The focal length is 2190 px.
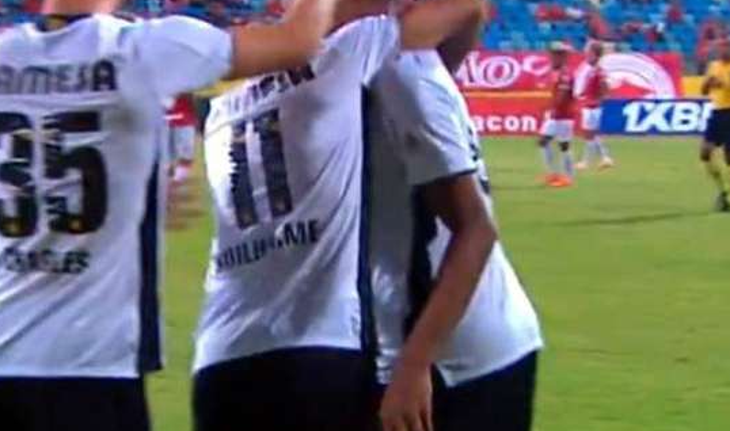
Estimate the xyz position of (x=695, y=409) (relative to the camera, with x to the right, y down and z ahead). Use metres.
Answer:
(1.64, 0.97, 10.89)

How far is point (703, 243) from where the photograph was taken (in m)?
20.5

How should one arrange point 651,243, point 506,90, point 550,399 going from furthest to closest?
1. point 506,90
2. point 651,243
3. point 550,399

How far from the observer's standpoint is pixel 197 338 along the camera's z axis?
17.2ft

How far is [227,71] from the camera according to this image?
4524 millimetres

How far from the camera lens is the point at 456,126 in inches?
196

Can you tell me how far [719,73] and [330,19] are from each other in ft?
73.5

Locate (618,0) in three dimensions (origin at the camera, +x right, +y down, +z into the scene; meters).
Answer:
(6.45, -5.48, 55.70)

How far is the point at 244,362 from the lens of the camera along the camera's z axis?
5023mm

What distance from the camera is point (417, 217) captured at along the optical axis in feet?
17.0

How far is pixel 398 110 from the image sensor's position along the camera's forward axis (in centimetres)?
500

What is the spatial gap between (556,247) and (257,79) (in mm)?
14877

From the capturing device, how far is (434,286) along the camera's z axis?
4.99 m

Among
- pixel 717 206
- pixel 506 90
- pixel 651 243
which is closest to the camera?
pixel 651 243

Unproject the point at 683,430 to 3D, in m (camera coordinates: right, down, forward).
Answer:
(1.50, 1.01, 10.30)

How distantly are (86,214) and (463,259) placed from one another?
2.94 ft

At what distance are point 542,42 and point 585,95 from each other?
2036 cm

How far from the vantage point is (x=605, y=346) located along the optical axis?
13.2 m

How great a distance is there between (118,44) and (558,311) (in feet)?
35.0

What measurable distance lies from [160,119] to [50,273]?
0.39 m

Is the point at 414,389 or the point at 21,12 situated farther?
the point at 21,12

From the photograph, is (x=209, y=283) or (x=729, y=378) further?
(x=729, y=378)

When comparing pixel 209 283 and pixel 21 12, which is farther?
pixel 21 12
